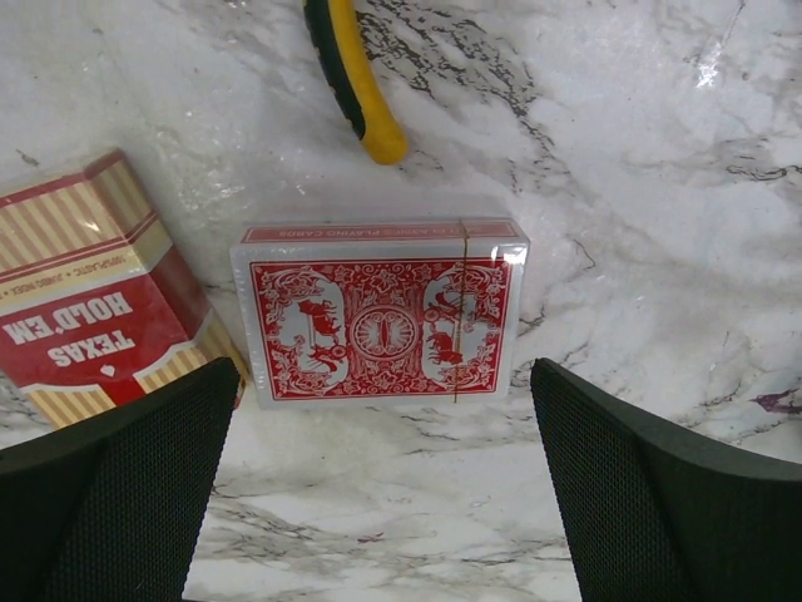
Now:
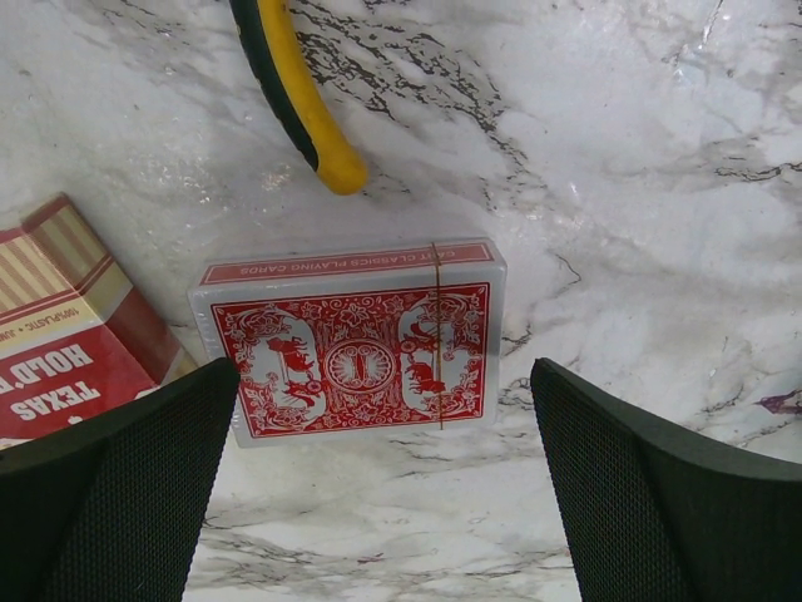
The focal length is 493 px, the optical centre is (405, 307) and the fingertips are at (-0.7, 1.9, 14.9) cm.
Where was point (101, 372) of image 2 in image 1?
[139, 322]
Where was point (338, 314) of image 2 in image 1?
[369, 279]
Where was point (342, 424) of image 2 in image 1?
[361, 391]
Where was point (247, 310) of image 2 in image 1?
[283, 270]
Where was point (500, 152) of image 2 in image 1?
[529, 136]
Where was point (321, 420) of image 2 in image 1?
[341, 386]
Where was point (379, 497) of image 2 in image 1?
[385, 474]
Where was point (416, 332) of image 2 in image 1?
[440, 302]
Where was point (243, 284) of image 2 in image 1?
[282, 244]
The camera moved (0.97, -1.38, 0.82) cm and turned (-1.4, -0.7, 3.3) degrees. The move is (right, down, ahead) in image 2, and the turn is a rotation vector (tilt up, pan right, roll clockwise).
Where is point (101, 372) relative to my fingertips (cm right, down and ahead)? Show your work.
Same point in image 1: (139, 322)
Lens distortion: small
Corrected for the turn = (139, 322) rotated by (1.4, 0.7, -3.3) degrees = (148, 325)
Parallax in x = 148 − 101 = 47 px
Pixels from centre = 148 − 405 = -257 px
Depth = (focal length × move right − pixels from centre × move ahead) / parallax = (493 × 0.97 − (-257) × 0.82) / 47 = (478.21 − (-210.74)) / 47 = 688.95 / 47 = 14.7 cm
Right of the camera = (x − centre x) × depth / focal length = (101 − 405) × 14.7 / 493 = -9.1 cm
Down from the camera = (y − centre y) × depth / focal length = (372 − 307) × 14.7 / 493 = 1.9 cm
From the fingertips = (right, down, depth) − fingertips = (-9.1, 1.9, 14.7) − (-0.7, 1.9, 14.9) = (-8.4, 0.0, -0.2) cm
Between the fingers? no
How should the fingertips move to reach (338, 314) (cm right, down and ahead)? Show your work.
Same point in image 1: (369, 279)
Lens distortion: small
Corrected for the turn = (369, 279) rotated by (1.4, 0.7, -3.3) degrees = (373, 269)
Parallax in y = 269 − 314 = -45 px
Pixels from centre = 269 − 307 = -38 px
Depth = (focal length × move down − pixels from centre × move ahead) / parallax = (493 × (-1.38) − (-38) × 0.82) / (-45) = (-680.34 − (-31.16)) / (-45) = -649.18 / (-45) = 14.4 cm
Right of the camera = (x − centre x) × depth / focal length = (338 − 405) × 14.4 / 493 = -2.0 cm
Down from the camera = (y − centre y) × depth / focal length = (314 − 307) × 14.4 / 493 = 0.2 cm
From the fingertips = (right, down, depth) − fingertips = (-2.0, 0.2, 14.4) − (-0.7, 1.9, 14.9) = (-1.3, -1.7, -0.5) cm
Between the fingers? maybe
